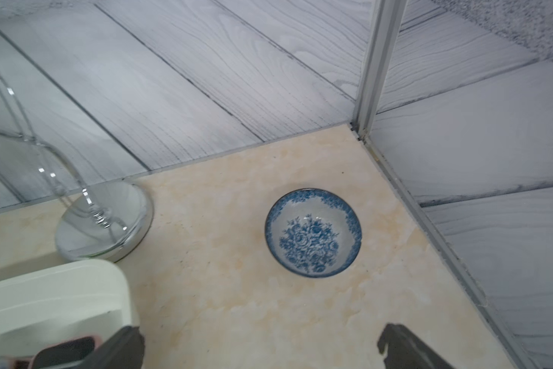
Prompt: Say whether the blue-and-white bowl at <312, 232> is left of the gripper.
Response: No

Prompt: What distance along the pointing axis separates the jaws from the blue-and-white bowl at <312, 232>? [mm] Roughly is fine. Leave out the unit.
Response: 217

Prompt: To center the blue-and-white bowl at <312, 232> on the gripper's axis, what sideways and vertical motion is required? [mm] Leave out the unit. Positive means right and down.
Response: [64, 122]

